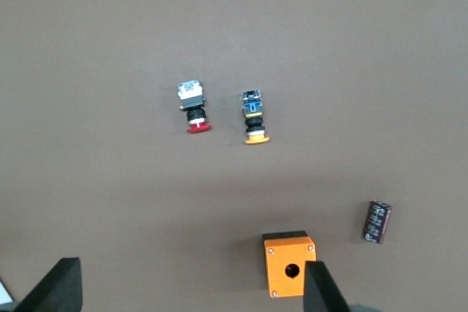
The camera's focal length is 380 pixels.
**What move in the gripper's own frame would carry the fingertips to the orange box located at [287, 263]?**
Move 11.3 cm right, 17.9 cm down and 37.6 cm forward.

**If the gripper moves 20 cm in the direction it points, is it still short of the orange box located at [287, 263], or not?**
yep

